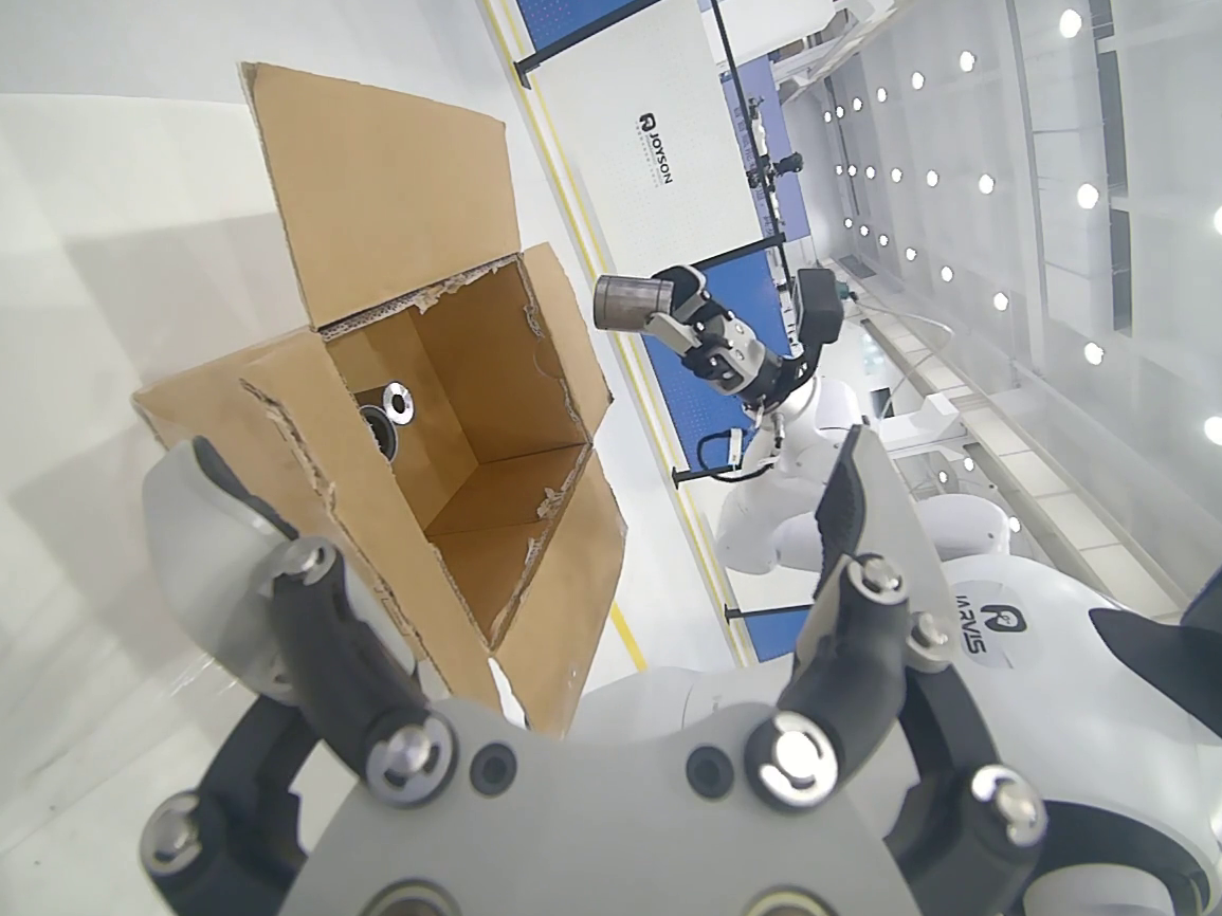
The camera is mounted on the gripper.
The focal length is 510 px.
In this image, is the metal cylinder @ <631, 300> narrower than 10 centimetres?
Yes

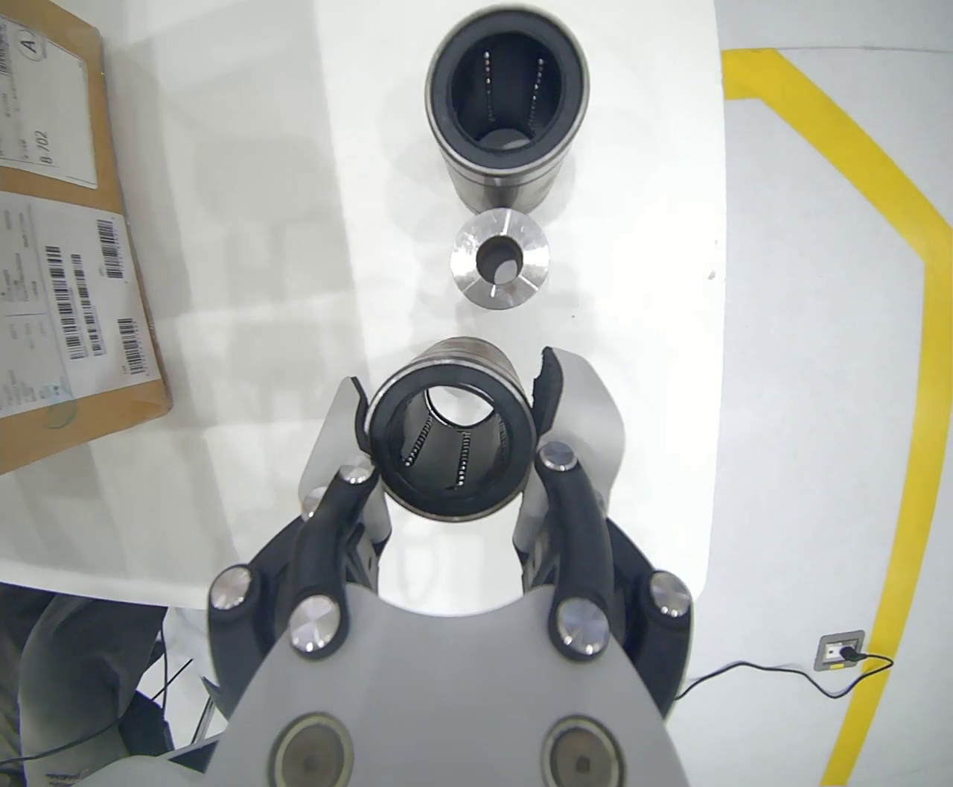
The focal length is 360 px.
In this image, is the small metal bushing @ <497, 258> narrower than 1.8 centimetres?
No

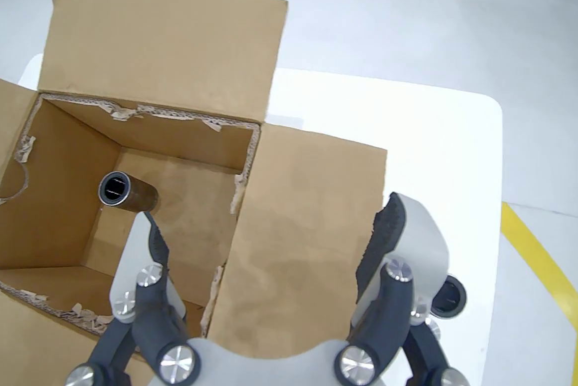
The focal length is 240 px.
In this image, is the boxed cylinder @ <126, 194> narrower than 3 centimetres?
No

